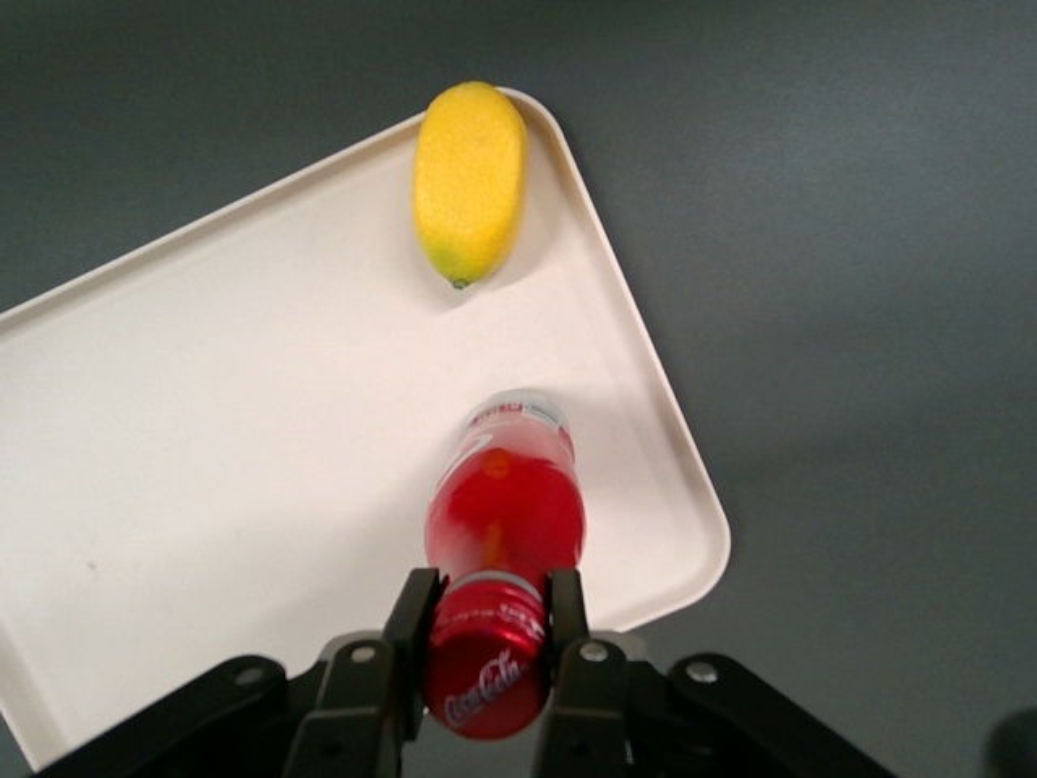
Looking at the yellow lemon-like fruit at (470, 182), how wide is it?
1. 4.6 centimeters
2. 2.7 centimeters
1
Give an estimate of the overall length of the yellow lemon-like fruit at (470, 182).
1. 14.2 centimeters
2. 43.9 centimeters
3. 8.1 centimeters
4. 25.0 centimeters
3
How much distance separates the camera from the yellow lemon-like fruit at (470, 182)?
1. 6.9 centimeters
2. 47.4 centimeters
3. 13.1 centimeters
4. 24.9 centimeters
4
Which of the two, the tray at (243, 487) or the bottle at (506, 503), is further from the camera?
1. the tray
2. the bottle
1
